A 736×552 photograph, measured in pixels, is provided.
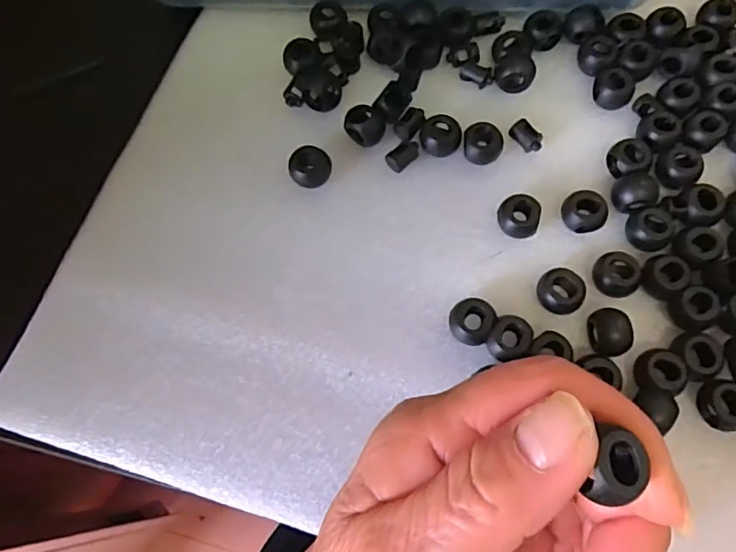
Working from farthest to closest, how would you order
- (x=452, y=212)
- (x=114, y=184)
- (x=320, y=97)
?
(x=114, y=184) → (x=320, y=97) → (x=452, y=212)

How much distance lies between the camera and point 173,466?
9.01 inches

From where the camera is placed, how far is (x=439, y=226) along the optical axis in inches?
9.71

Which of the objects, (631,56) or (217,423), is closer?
(217,423)

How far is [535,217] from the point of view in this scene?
0.232 m

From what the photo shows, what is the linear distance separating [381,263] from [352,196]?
0.132 feet

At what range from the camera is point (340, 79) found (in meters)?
0.280

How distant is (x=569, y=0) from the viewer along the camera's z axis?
0.266 m

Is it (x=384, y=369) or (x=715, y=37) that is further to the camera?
(x=715, y=37)

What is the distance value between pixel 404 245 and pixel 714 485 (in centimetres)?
15.3

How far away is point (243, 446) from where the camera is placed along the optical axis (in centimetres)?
22.5

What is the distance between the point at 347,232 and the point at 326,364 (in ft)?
0.201

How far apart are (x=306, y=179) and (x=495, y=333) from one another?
114mm

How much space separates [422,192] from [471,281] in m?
0.050

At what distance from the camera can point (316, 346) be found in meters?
0.234

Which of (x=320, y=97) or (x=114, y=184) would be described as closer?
(x=320, y=97)

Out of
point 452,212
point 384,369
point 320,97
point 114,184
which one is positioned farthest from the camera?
point 114,184

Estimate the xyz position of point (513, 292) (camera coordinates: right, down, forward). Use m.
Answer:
(0.062, 0.007, 0.230)

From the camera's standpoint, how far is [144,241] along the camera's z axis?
28.7 cm

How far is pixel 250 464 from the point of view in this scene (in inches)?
8.73

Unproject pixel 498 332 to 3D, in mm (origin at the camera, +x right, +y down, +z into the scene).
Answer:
(51, 22, 212)

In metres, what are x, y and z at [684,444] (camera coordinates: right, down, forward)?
(0.122, 0.065, 0.205)

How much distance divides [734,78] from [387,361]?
210mm
